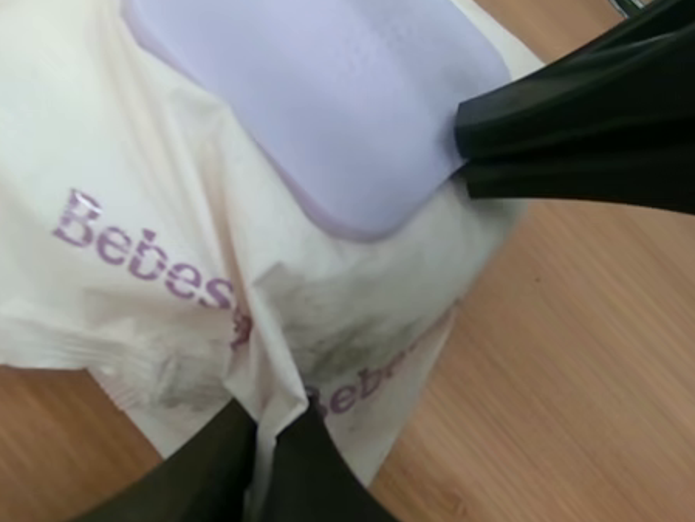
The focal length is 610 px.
**Tell me the distance from the viewpoint to the pack seen at column 19, row 158. Answer in centimeters.**
10.9 cm

**Is pixel column 485, row 239 nearer to the camera than the lilac lid seen at column 299, row 65, or the other way round?**
the lilac lid seen at column 299, row 65

**how far away is pixel column 483, row 48 from the camera in this shot
Answer in centimeters.**
16.2 cm

**Check whether pixel column 488, row 434 lies at a greater depth than pixel column 612, row 256.**
no

**Along the viewing direction, how far away is pixel column 686, row 78? Answer in centimeters.**
10.4 cm

**closer one? pixel column 330, row 14 / pixel column 533, row 370**
pixel column 330, row 14

